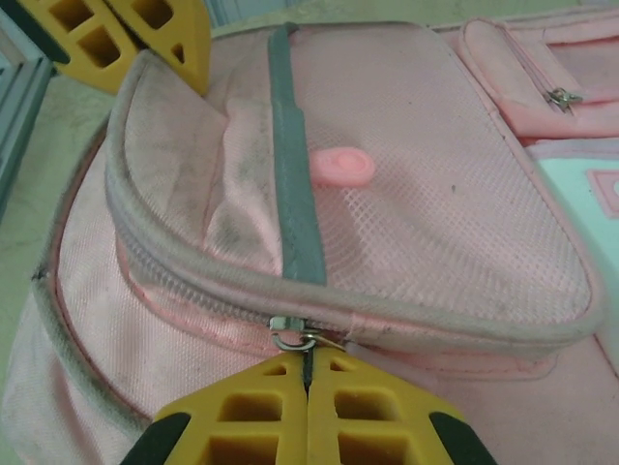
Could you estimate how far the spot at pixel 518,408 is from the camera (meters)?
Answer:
Maybe 0.110 m.
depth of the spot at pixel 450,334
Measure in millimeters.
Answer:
The spot at pixel 450,334 sits about 90 mm away.
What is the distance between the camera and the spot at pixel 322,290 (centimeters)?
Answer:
Maybe 8.6 cm.
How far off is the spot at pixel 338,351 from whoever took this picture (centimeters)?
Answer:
Roughly 8.9 cm.
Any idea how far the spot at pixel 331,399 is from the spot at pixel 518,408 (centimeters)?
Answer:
7.5 cm
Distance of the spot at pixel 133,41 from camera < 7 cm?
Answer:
no
